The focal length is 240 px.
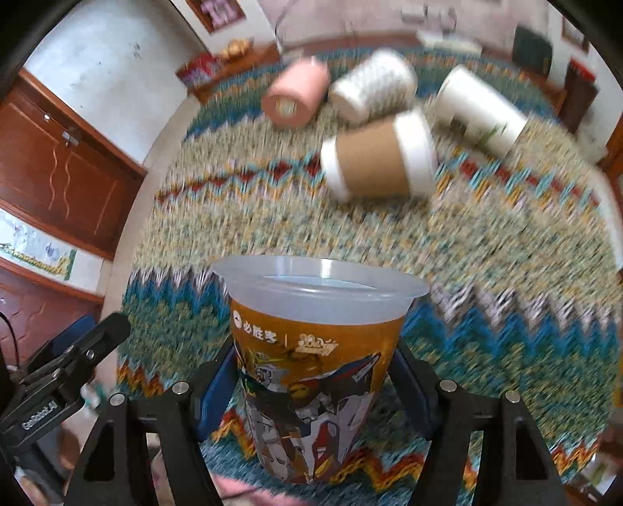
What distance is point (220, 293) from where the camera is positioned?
22.7 cm

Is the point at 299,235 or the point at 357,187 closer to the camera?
the point at 357,187

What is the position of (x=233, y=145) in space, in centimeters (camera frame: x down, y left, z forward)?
(-18.4, 11.6, 29.1)

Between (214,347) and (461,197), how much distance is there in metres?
0.271

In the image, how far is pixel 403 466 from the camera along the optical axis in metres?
0.136

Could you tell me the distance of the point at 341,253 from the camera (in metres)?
0.199

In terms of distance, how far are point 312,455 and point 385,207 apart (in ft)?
0.624

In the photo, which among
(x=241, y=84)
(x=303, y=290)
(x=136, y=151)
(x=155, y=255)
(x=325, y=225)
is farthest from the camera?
(x=136, y=151)

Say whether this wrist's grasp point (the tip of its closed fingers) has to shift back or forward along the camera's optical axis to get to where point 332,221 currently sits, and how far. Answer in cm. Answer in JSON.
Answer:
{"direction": "forward", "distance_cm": 8.1}

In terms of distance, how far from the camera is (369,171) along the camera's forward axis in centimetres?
16.2

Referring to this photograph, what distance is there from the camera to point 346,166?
167mm

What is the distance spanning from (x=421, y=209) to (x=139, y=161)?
239.7cm

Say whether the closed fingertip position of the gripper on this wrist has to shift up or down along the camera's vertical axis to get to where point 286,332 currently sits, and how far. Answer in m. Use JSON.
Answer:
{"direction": "up", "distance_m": 0.020}

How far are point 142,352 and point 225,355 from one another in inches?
9.83

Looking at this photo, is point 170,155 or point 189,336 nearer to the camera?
point 189,336

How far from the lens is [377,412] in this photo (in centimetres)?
15.6

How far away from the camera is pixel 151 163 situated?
166.8 centimetres

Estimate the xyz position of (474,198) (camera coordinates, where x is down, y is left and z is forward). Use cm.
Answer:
(-7.0, -14.5, 17.6)

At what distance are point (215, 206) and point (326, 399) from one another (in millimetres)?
258

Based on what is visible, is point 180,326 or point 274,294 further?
point 180,326

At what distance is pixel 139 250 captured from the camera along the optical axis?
29.7cm

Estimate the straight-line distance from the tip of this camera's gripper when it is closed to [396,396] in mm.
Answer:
85

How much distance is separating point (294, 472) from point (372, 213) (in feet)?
0.646

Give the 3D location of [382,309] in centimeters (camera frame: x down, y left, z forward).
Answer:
(1.0, -2.0, 6.9)

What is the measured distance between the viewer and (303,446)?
0.266 feet

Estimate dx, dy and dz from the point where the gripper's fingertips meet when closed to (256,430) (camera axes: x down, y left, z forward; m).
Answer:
(0.034, 0.028, -0.039)

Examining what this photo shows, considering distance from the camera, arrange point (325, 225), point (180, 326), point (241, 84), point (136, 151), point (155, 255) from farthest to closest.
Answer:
point (136, 151) > point (241, 84) > point (155, 255) > point (180, 326) > point (325, 225)
